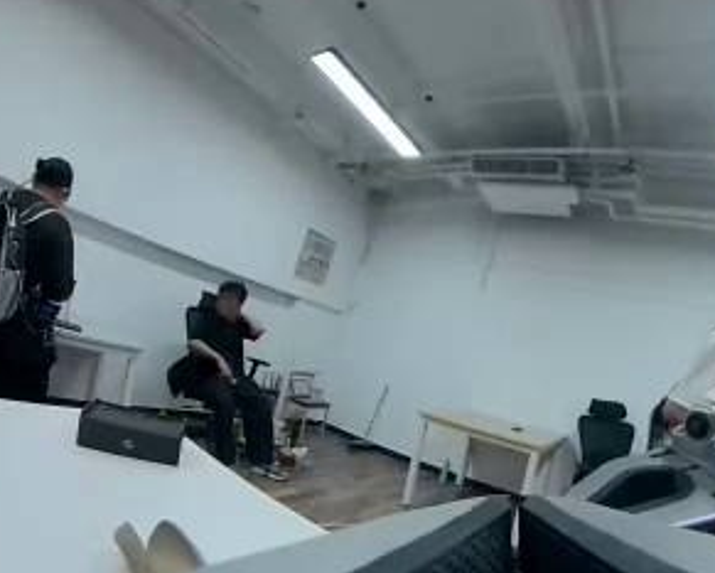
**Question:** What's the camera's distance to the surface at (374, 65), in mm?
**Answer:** ~3153 millimeters

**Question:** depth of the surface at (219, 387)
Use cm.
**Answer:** ~280.1 centimeters

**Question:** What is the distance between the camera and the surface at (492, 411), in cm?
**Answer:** ~327.9 centimeters

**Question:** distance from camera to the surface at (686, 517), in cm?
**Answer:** ~10.3 centimeters

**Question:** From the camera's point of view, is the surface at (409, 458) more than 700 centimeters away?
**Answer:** no

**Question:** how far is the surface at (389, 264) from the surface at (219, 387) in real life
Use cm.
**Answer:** ~260.8 centimeters

